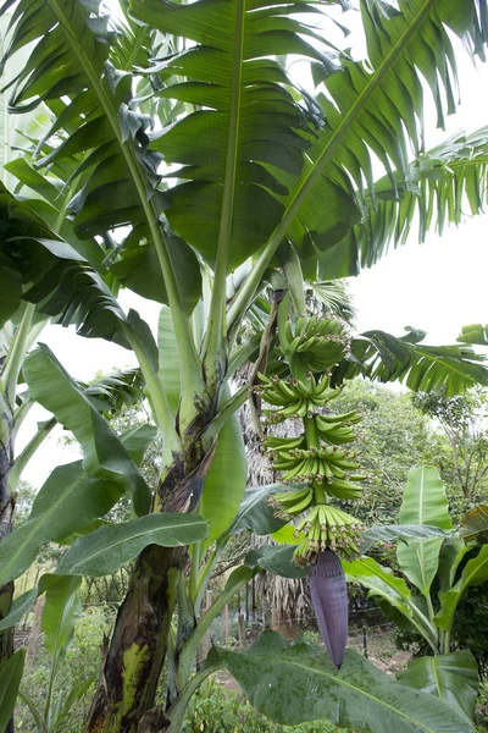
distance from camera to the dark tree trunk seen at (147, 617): 5.4 feet
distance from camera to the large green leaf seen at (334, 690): 5.9 feet
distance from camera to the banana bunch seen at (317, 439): 4.7 feet
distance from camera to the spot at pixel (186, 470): 5.9 feet
